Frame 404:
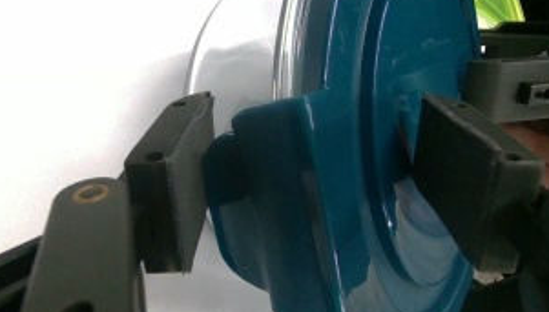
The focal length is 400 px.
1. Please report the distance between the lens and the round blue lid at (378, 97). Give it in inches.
3.9 in
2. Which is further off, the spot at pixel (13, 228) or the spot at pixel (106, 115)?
the spot at pixel (106, 115)
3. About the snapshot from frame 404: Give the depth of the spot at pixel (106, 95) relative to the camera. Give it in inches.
5.5 in
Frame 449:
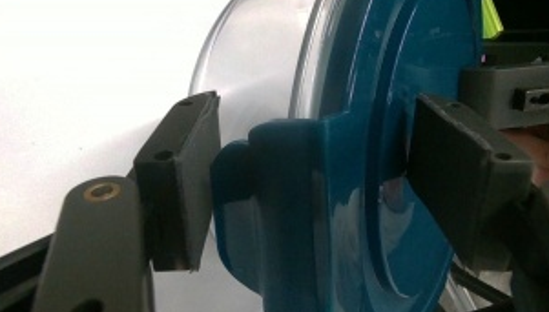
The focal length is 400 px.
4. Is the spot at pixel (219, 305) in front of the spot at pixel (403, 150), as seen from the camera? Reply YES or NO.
NO
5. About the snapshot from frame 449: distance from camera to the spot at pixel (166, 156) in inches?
3.2 in
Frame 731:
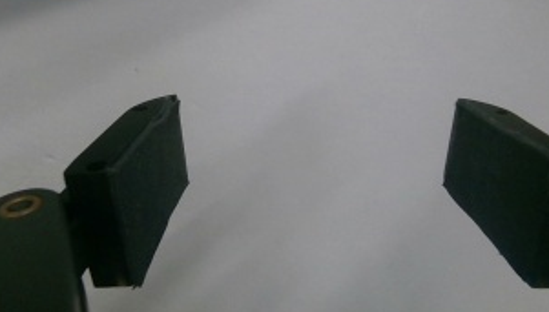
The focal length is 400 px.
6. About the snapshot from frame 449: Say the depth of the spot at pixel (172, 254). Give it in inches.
3.2 in
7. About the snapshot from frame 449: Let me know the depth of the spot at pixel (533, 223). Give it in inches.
2.7 in
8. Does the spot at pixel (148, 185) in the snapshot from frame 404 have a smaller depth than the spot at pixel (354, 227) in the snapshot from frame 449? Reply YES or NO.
YES
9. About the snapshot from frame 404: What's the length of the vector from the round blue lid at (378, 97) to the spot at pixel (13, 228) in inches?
4.2 in
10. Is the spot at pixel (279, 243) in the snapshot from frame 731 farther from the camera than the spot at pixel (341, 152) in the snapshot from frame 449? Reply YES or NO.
YES
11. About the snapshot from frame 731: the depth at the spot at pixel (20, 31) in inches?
6.2 in
